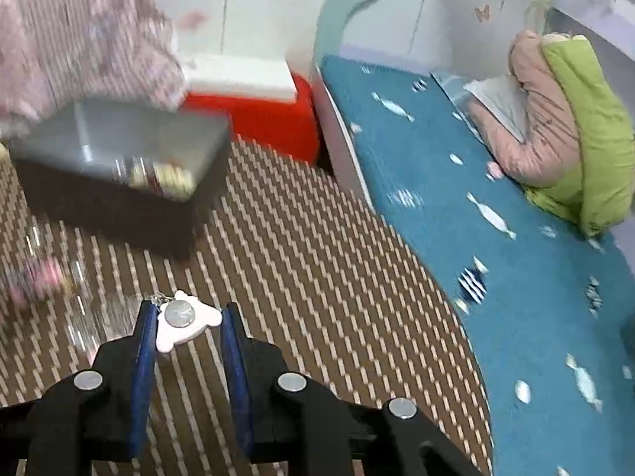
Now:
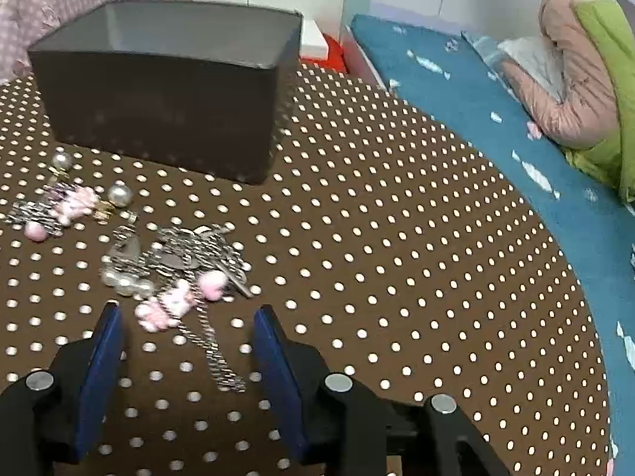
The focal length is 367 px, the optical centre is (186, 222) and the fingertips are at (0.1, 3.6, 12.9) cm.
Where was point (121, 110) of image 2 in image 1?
[80, 201]
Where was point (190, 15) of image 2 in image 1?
[145, 121]
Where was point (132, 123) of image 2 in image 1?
[89, 210]
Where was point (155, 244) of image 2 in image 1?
[104, 308]
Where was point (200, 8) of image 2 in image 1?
[155, 114]
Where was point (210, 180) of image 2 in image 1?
[147, 256]
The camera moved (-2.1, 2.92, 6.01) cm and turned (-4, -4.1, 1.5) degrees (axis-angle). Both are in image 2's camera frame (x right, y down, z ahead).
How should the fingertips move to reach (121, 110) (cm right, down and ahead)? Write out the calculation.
Same point in image 1: (80, 201)
Lens distortion: small
With the camera's turn undone = (80, 201) rotated by (4, 4.1, -1.5) degrees = (107, 178)
Disparity in y = 178 − 110 = 68 px
Pixels from centre = 178 − 222 = -44 px
Depth = (focal length × move down − pixels from centre × move ahead) / disparity = (367 × 2.92 − (-44) × 6.01) / 68 = (1071.64 − (-264.44)) / 68 = 1336.08 / 68 = 19.6 cm
Right of the camera ≈ -3.7 cm
Down from the camera ≈ -6.2 cm
Offset = (right, down, depth) − fingertips = (-3.7, -6.2, 19.6) − (0.1, 3.6, 12.9) = (-3.8, -9.8, 6.7) cm
If I closed now, would that point be between the fingertips? no
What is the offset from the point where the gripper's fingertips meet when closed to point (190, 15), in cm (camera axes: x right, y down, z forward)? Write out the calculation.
Same point in image 1: (145, 121)
Lens distortion: too large to triangulate
Depth by eye ≈ 19.5 cm
Right of the camera ≈ 0.2 cm
Down from the camera ≈ -12.4 cm
Offset = (right, down, depth) − fingertips = (0.2, -12.4, 19.5) − (0.1, 3.6, 12.9) = (0.1, -16.0, 6.6) cm
If I closed now, would that point be between the fingertips? no
